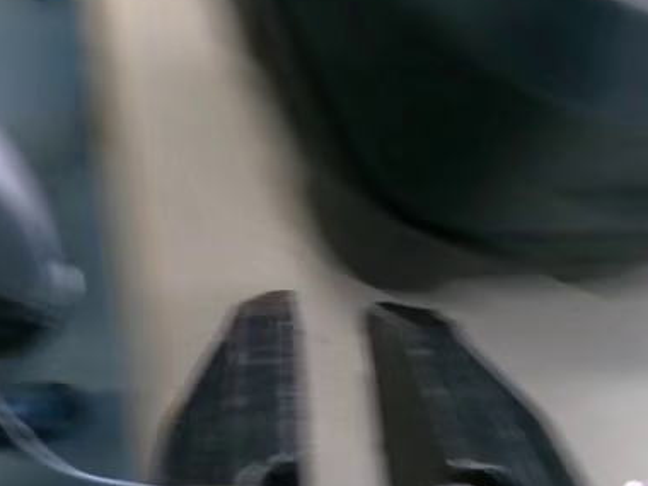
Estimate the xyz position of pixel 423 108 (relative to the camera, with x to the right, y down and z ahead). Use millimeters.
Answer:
(19, -25, 130)

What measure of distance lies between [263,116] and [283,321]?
0.096 meters

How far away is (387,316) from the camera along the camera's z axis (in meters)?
0.094

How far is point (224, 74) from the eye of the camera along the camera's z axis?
0.595 ft

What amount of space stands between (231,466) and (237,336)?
0.022m

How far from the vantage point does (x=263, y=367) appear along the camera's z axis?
0.075 metres

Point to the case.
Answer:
(551, 65)

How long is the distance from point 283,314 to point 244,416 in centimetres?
2.3

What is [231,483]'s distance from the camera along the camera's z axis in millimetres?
63

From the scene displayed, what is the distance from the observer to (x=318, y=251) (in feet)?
0.455

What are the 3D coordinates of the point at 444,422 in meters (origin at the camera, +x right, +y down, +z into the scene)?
(0.012, 0.018, 0.068)

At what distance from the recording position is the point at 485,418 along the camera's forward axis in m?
0.070

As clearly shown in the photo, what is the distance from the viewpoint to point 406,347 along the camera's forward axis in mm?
82

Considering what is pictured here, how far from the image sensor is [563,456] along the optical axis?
0.224ft
